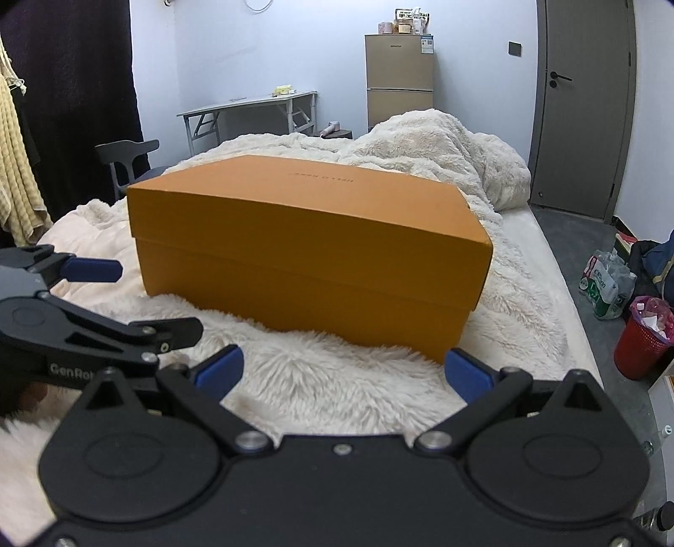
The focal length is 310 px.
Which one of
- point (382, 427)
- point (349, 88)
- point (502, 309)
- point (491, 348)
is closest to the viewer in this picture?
point (382, 427)

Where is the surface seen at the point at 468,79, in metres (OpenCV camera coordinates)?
(0.823, -1.295, 1.656)

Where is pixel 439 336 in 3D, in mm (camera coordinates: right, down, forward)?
(70, 48, 217)

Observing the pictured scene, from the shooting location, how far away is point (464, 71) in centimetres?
163.1

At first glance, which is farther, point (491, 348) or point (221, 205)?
point (491, 348)

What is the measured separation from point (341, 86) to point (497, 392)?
2.34 metres

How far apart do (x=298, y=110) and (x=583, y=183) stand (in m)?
2.18

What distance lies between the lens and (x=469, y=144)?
69.7 centimetres

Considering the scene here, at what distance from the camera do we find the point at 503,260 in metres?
0.42

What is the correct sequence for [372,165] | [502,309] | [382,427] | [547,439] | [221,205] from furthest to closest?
[372,165], [502,309], [221,205], [382,427], [547,439]

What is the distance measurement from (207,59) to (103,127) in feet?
3.65

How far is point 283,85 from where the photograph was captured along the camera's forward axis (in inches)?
81.07

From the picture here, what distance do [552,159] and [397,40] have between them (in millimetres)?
1339

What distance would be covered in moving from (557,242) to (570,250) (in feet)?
0.32

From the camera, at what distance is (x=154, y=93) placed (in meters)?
1.94

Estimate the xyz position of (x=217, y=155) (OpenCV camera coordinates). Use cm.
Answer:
(-63.5, -58.0, 135.6)

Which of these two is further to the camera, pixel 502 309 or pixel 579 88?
pixel 579 88

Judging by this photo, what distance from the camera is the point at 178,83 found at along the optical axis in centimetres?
216.5

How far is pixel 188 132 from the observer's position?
2.07 metres

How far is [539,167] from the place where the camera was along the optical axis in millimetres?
1796

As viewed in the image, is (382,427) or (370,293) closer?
(382,427)

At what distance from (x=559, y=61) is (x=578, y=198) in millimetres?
1036

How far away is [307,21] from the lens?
1.70 meters
